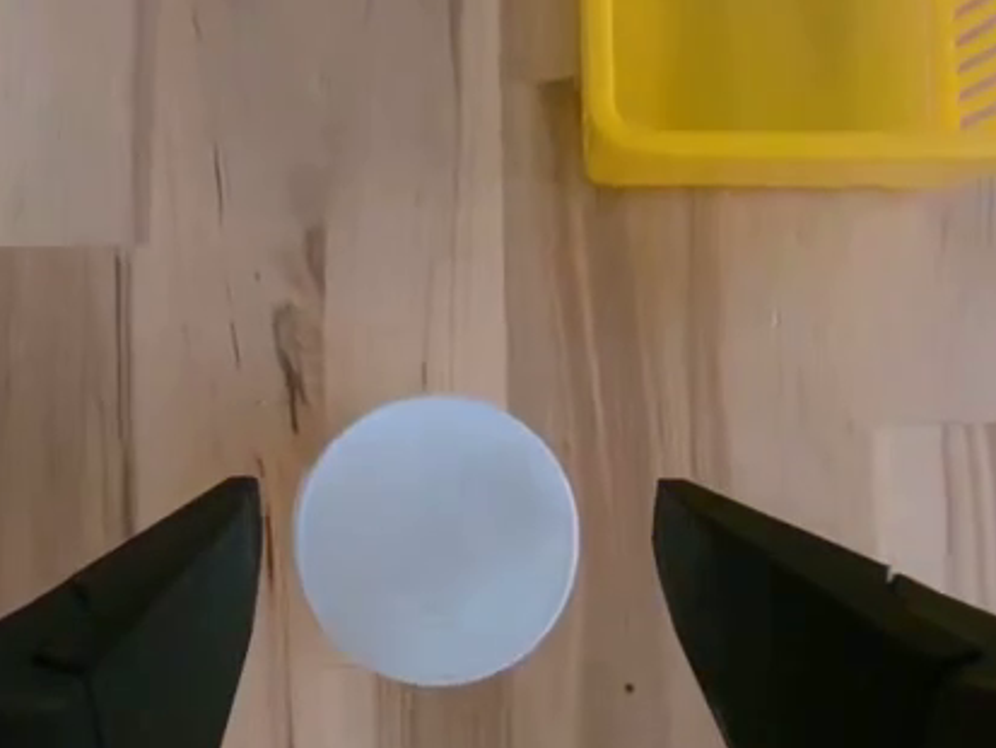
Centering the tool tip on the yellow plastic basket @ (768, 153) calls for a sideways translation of 56 millimetres right.
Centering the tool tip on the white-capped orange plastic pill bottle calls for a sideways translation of 4 millimetres left.
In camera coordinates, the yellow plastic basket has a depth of 140 millimetres.
